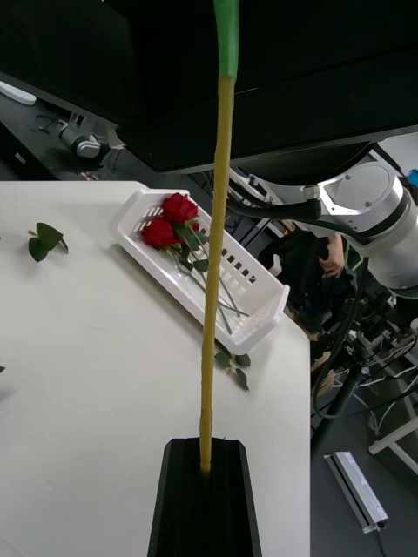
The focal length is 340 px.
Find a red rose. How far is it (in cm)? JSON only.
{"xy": [176, 207], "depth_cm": 74.2}
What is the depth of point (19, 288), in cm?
44.4
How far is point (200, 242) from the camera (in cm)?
79.4
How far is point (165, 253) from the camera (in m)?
0.768
